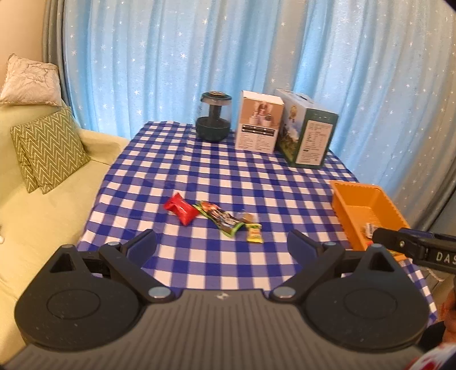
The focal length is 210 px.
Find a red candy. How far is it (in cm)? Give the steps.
Pixel: (176, 204)
Opposite edges: (169, 198), (192, 219)
Size in the image = √((192 − 169)² + (219 − 198)²) = 31 px
Actual size ≈ 6.6 cm
Distance = focal length × actual size / size in the image = 210 × 6.6 / 31 = 44.7 cm
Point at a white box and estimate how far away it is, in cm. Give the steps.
Pixel: (260, 111)
Opposite edges: (254, 151), (263, 93)
Size in the image = √((263 − 254)² + (151 − 93)²) = 59 px
Actual size ≈ 19.9 cm
Distance = focal length × actual size / size in the image = 210 × 19.9 / 59 = 70.8 cm
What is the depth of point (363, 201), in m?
0.535
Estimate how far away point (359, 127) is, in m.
0.849
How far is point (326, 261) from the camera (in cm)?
7.5
